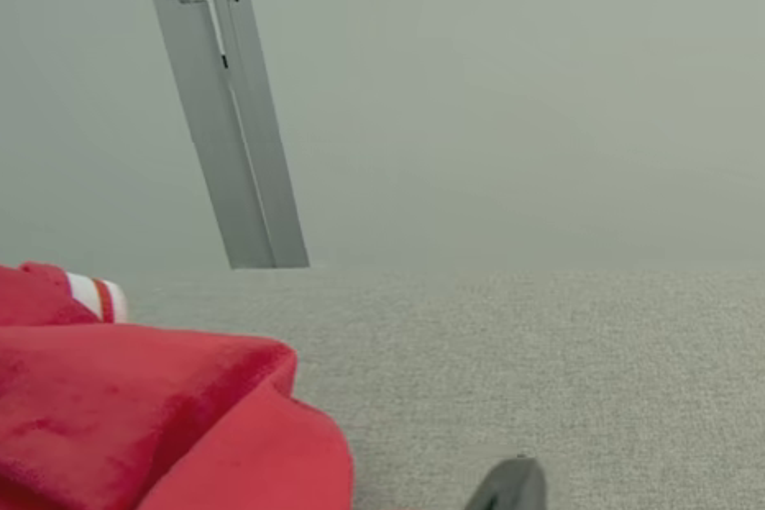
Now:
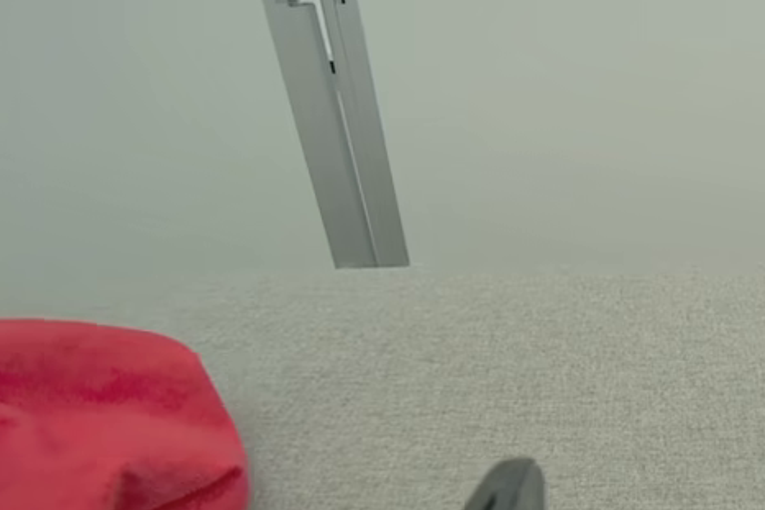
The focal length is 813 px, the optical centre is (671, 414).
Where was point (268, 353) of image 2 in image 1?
hidden
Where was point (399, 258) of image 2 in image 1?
[298, 258]
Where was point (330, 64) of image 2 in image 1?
[223, 59]
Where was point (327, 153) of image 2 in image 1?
[221, 152]
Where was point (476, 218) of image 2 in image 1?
[378, 220]
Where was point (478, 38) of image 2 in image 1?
[377, 39]
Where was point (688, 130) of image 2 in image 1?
[591, 136]
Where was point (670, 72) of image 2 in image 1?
[572, 79]
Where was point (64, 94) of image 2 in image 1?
out of view
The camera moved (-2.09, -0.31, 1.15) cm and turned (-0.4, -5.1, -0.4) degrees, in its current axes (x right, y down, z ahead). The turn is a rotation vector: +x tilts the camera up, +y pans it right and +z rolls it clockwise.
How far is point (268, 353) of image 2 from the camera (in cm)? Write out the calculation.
Match in image 1: hidden, so can't triangulate
Depth by eye ≈ 35.4 cm
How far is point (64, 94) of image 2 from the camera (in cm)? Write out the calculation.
Match in image 1: out of view, so can't triangulate
Depth by eye ≈ 67.5 cm
